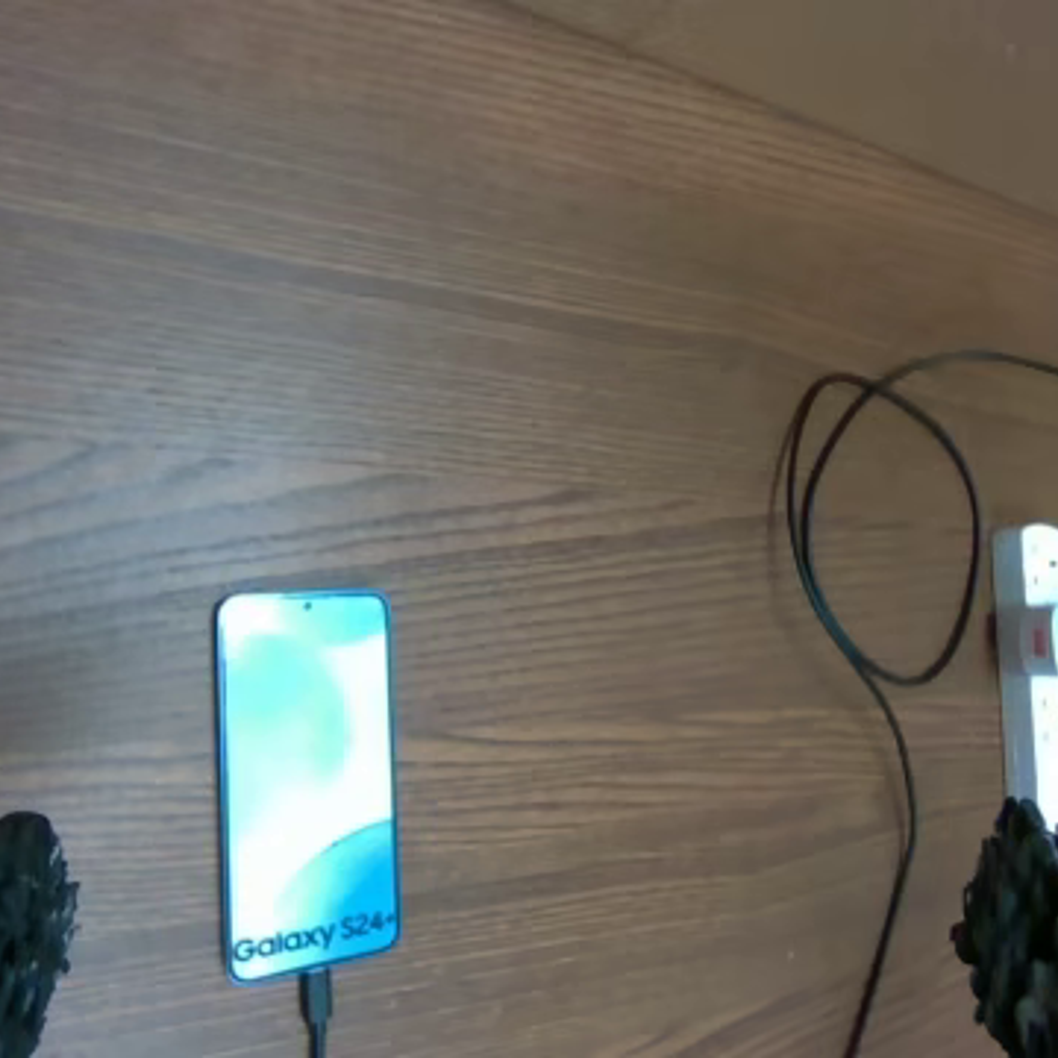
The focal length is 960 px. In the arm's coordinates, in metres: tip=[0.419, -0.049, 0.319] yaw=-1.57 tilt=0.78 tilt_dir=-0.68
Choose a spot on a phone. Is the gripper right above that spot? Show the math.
Phone: at (307, 715)
Spot straight below the gripper: (82, 699)
Gap right in the picture ≈ 0.088 m
Gap up in the picture ≈ -0.007 m
Picture right, in the arm's axes = (cos(yaw), sin(yaw)) = (cos(-1.57), sin(-1.57)) = (0.001, -1.000)
Picture up, in the arm's axes = (-sin(yaw), cos(yaw)) = (1.000, 0.001)
Move = gap right · picture right + gap up · picture up = 0.088 · (0.001, -1.000) + (-0.007) · (1.000, 0.001) = (-0.007, -0.088) m
New position = tip + move = (0.419, -0.049) + (-0.007, -0.088) = (0.412, -0.137) m
Distance to move = √((-0.007)² + (-0.088)²) = 0.088 m
Lined up (within 0.02 m)? 0.088 ≥ 0.02, so no
